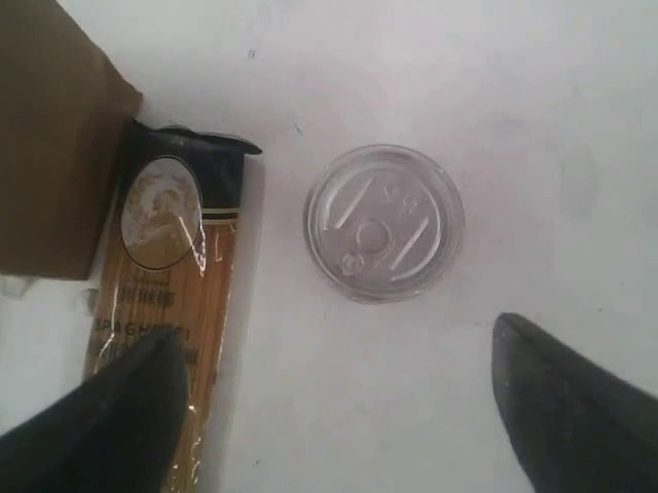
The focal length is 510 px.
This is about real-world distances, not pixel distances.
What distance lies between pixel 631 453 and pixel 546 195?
0.312 metres

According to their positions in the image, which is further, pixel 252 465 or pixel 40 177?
pixel 252 465

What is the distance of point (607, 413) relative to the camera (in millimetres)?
76

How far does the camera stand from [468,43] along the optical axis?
14.99 inches

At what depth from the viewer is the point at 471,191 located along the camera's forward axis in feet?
1.174

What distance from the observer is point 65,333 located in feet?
1.139

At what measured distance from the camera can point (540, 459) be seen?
9.8 cm

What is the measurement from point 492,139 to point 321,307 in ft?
0.563

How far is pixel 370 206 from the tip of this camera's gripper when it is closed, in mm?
124

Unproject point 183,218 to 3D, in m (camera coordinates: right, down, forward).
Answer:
(-0.094, -0.004, 0.331)

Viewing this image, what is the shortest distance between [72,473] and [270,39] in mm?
361

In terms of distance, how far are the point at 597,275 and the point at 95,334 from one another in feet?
1.080

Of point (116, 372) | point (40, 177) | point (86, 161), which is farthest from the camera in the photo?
point (86, 161)

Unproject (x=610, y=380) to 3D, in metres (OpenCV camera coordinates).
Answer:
(0.048, 0.027, 0.087)

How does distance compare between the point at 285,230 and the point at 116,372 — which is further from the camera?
the point at 285,230

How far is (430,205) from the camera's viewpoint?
23.4 cm

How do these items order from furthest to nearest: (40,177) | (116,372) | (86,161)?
(86,161) → (40,177) → (116,372)

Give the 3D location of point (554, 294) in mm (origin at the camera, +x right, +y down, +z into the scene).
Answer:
(152, 47, 342)

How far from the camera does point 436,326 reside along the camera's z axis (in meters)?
0.341

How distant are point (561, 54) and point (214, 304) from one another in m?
0.307

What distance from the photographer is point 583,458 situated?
0.082 meters

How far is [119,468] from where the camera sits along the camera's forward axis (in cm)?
8.8

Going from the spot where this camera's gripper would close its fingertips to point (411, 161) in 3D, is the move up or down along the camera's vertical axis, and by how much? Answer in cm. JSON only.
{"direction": "up", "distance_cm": 6.3}

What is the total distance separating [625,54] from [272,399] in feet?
1.152

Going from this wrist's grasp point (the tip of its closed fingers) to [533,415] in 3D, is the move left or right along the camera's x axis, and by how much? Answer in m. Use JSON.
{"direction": "right", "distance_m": 0.038}

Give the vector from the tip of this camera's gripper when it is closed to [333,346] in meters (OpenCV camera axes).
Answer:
(0.002, 0.049, 0.221)

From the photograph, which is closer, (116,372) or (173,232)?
(116,372)
